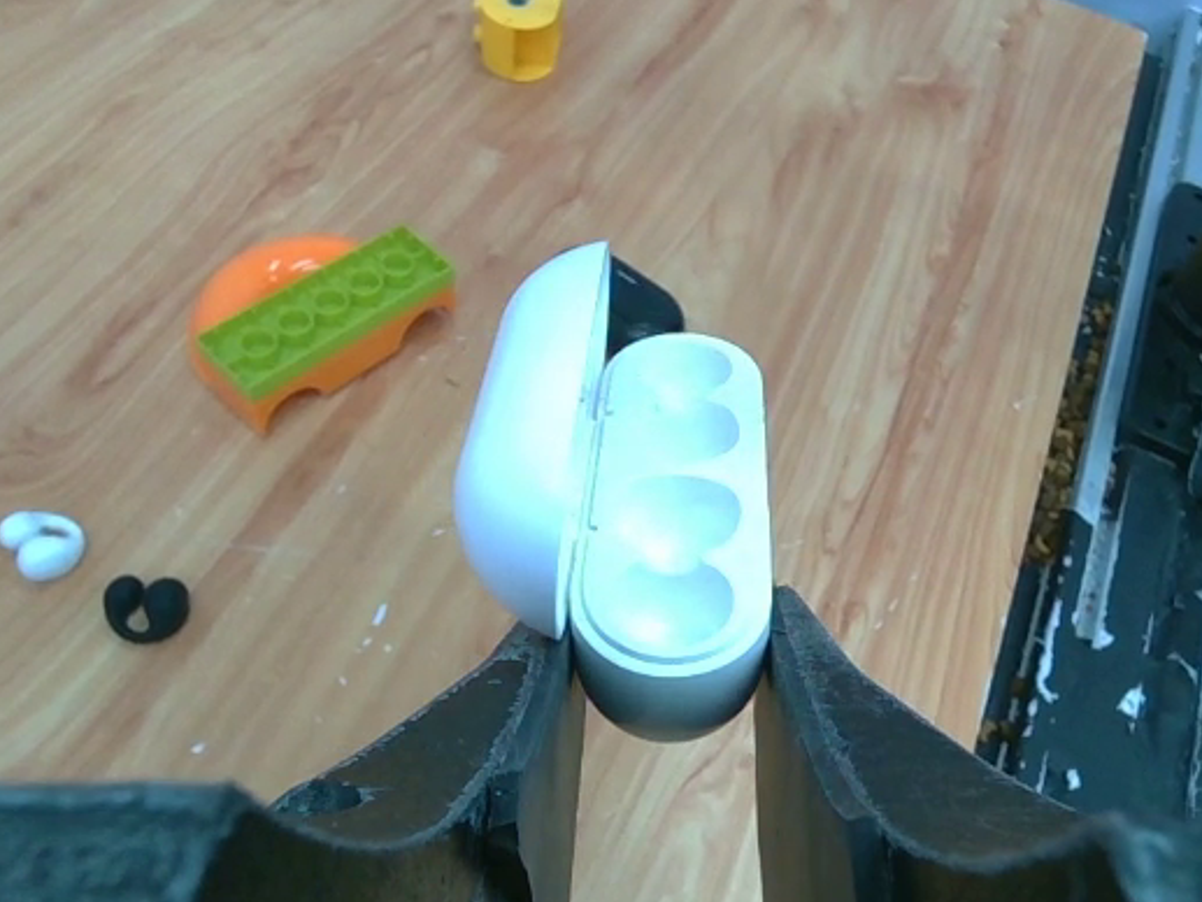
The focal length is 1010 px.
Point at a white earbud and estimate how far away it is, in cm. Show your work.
Pixel: (38, 533)
Edge pixels: (3, 547), (84, 547)
Size in pixels = 84 - 3 = 81 px
True size: about 2.6 cm
Depth = focal length * true size / size in pixels = 1010 * 2.6 / 81 = 32.4 cm
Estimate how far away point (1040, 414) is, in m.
0.456
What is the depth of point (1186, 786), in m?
0.363
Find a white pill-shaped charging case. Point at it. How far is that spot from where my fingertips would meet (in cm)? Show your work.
Where the fingertips would meet: at (673, 601), depth: about 14.9 cm
White pill-shaped charging case: at (612, 461), depth: about 13.0 cm
Forward = object depth - fingertip depth = 13.0 - 14.9 = -1.9 cm
Right of the fingertips: about -0.8 cm
Down from the fingertips: about -2.0 cm
Straight-line distance = sqrt(forward^2 + right^2 + down^2) = sqrt((-1.9)^2 + (-0.8)^2 + (-2.0)^2) = 2.9 cm
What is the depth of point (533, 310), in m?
0.125
